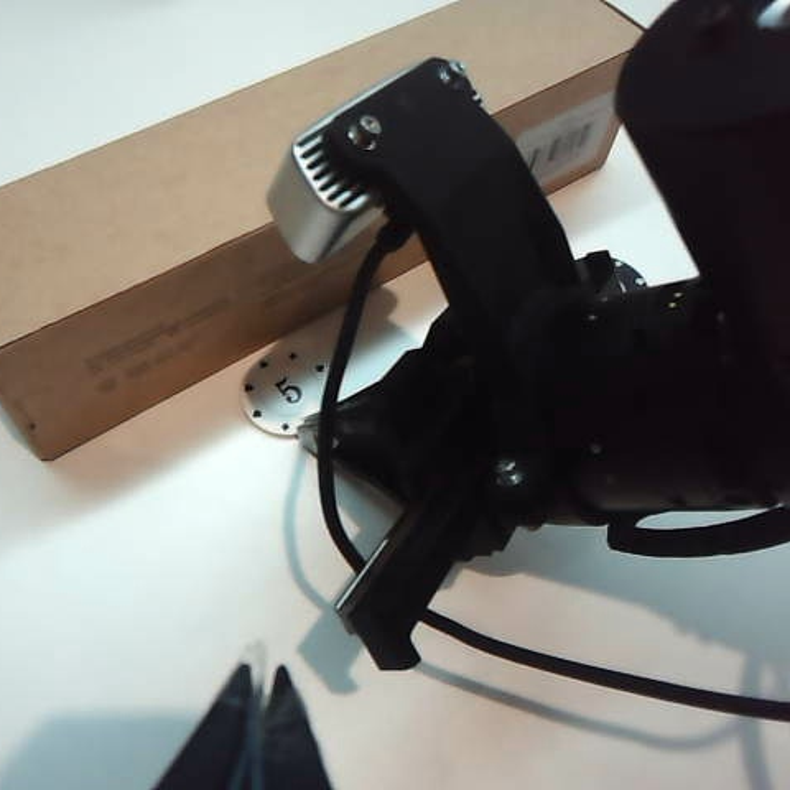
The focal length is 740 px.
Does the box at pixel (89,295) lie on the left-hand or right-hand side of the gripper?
Left
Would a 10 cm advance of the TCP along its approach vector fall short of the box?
Yes
